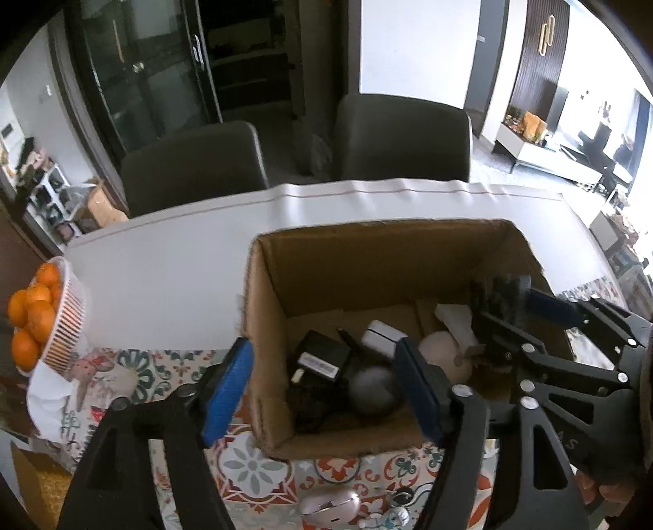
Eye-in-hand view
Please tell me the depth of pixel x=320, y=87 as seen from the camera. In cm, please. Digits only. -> 106.5
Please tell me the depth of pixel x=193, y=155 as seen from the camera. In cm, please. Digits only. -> 41.9
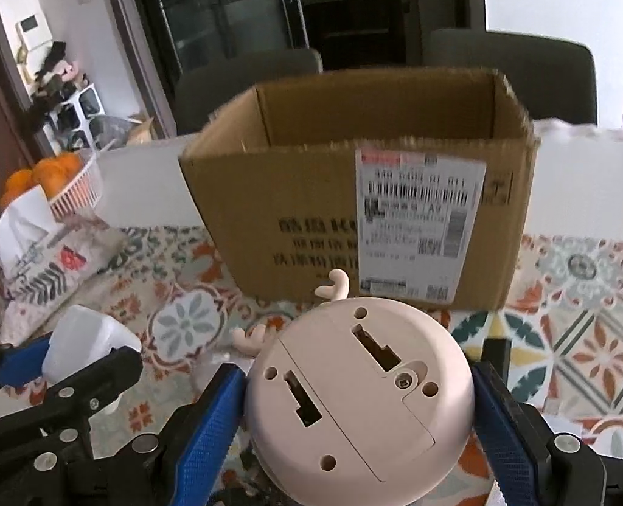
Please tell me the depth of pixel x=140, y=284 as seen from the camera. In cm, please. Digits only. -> 40.1
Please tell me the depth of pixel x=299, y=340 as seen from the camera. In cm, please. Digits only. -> 11.2
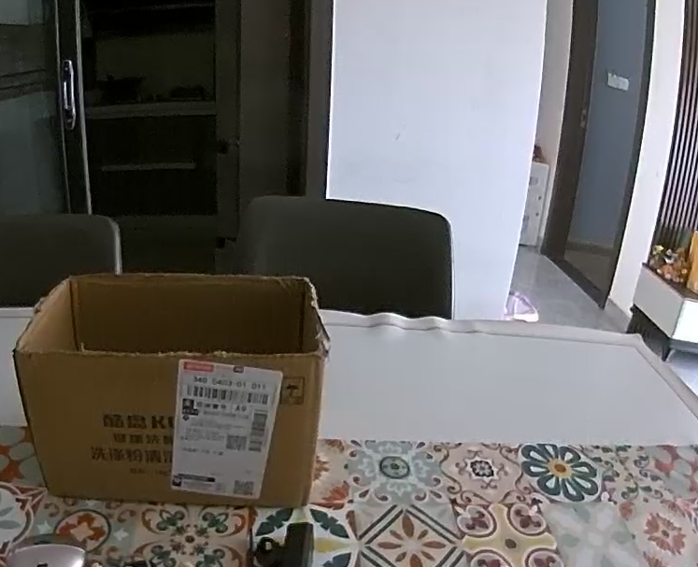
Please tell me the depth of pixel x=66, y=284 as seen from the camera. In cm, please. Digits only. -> 49.3
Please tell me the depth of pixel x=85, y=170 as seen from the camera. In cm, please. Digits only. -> 158.7
